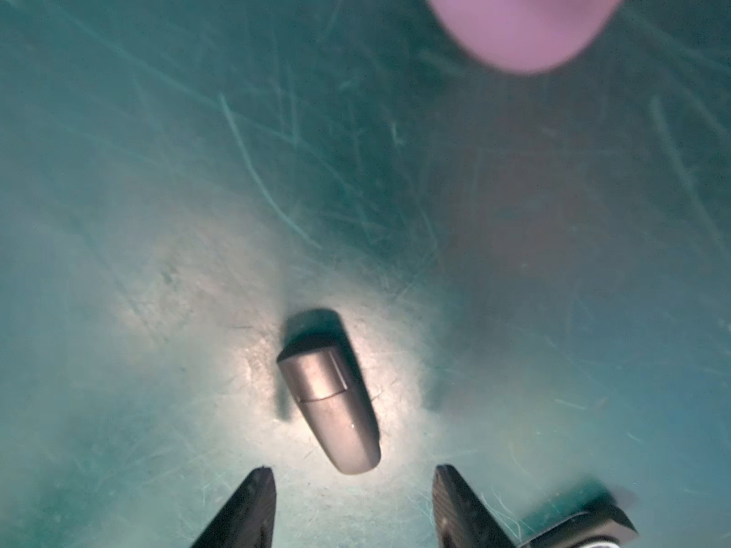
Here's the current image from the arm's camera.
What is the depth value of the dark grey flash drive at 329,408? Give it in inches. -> ~3.6 inches.
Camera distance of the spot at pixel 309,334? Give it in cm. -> ~9.1 centimeters.
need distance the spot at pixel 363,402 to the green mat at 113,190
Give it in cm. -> ~8.6 centimeters.
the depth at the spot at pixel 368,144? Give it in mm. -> ~69 millimeters.
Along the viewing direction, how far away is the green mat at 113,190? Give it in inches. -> ~2.8 inches.
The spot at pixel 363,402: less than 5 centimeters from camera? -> No.
